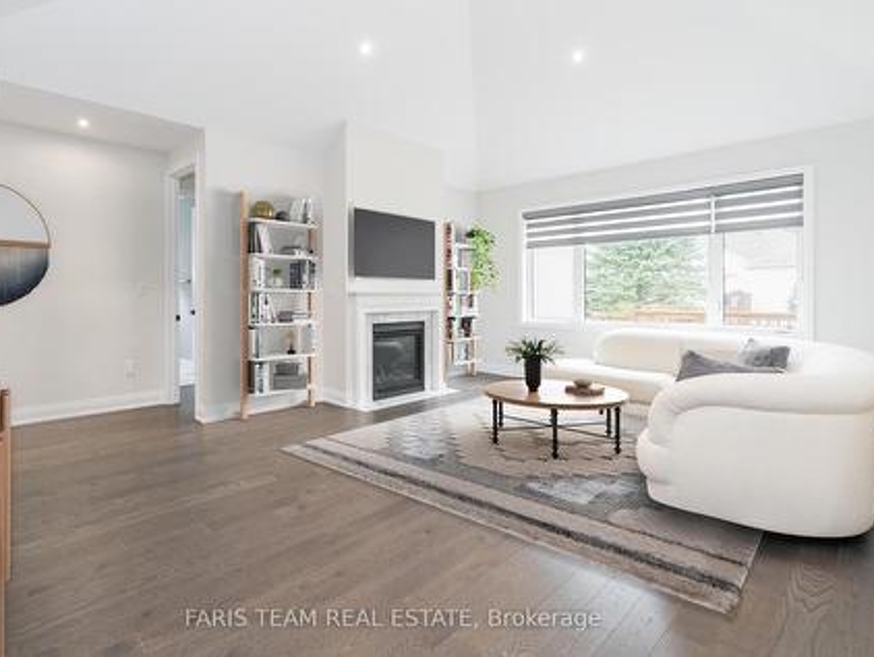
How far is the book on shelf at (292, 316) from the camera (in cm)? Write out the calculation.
Edges: (276, 316), (312, 316)
Physical size ~ 34.6 cm
Apparent size = 312 - 276 = 36 px
Focal length ~ 490 px
Depth = focal length * physical size / apparent size = 490 * 34.6 / 36 = 470.9 cm
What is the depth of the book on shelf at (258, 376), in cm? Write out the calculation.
Edges: (260, 361), (260, 395)
Physical size ~ 29.9 cm
Apparent size = 395 - 361 = 34 px
Depth = focal length * physical size / apparent size = 490 * 29.9 / 34 = 430.9 cm
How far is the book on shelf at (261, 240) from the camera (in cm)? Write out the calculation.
Edges: (258, 223), (263, 254)
Physical size ~ 27.9 cm
Apparent size = sqrt((263 - 258)**2 + (254 - 223)**2) = 31 px
Depth = focal length * physical size / apparent size = 490 * 27.9 / 31 = 441.0 cm
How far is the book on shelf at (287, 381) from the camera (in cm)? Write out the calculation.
Edges: (271, 382), (307, 382)
Physical size ~ 33.6 cm
Apparent size = 307 - 271 = 36 px
Depth = focal length * physical size / apparent size = 490 * 33.6 / 36 = 457.3 cm
